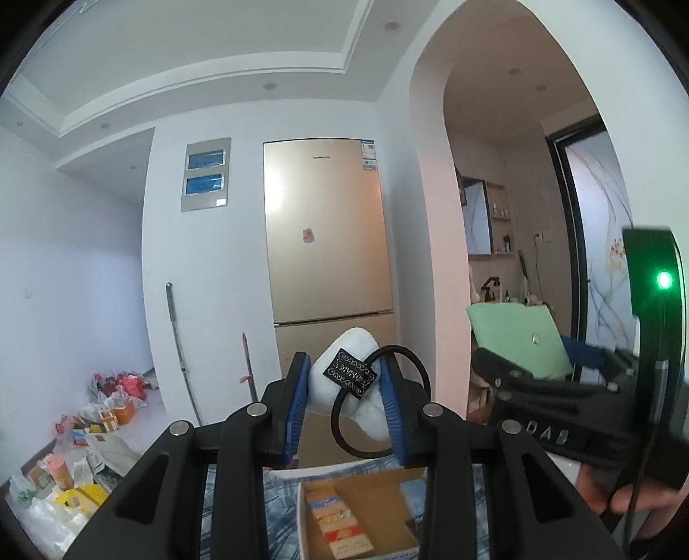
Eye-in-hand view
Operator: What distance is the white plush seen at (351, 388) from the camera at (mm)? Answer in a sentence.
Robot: The distance from the camera to the white plush seen at (351, 388) is 106 millimeters.
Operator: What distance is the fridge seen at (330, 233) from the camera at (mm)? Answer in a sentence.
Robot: The distance from the camera to the fridge seen at (330, 233) is 1103 millimeters.
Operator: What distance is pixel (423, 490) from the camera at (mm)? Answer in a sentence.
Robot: The distance from the camera to pixel (423, 490) is 342 millimeters.
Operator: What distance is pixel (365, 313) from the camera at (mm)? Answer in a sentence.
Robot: The distance from the camera to pixel (365, 313) is 1142 millimeters.
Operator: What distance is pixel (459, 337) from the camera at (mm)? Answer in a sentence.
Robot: The distance from the camera to pixel (459, 337) is 1330 millimeters.
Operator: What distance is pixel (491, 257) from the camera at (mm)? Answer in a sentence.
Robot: The distance from the camera to pixel (491, 257) is 1839 millimeters.
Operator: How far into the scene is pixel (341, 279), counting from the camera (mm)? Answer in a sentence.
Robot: Pixel (341, 279) lies at roughly 1117 millimeters from the camera.
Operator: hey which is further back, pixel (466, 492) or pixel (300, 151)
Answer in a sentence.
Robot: Of the pair pixel (466, 492) and pixel (300, 151), the one farther out is pixel (300, 151).
